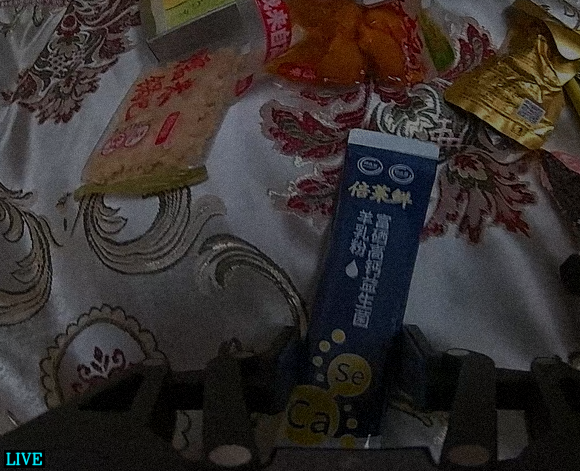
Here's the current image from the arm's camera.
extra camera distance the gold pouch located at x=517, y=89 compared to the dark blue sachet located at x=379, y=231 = 1.4 in
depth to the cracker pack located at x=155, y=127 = 7.5 in
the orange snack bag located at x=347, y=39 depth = 7.5 in
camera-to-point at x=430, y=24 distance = 7.1 in
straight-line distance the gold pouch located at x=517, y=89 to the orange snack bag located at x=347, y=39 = 3.8 in
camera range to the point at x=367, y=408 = 5.1 in
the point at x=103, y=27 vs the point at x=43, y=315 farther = the point at x=103, y=27
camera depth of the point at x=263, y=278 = 6.8 in
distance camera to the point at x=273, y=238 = 7.0 in
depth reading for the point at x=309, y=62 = 7.6 in
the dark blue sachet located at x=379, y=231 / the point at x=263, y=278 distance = 2.1 in
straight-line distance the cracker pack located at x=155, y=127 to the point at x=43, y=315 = 4.3 in
